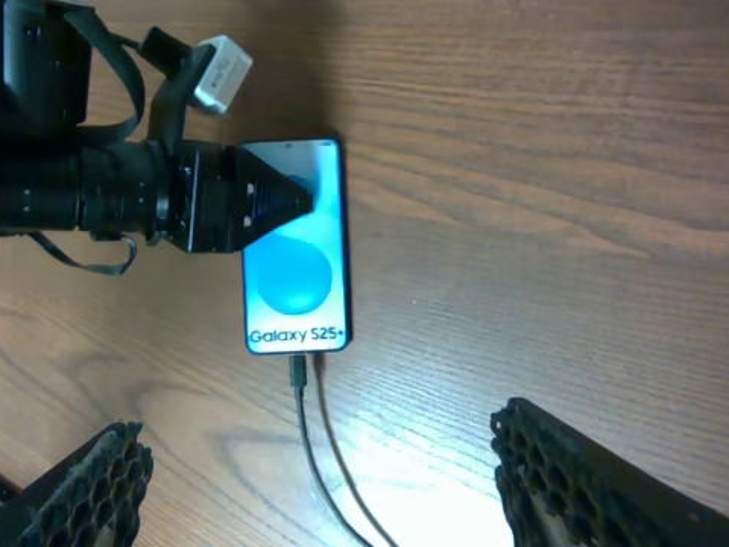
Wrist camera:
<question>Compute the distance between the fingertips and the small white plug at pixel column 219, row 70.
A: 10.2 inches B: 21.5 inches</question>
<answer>A: 10.2 inches</answer>
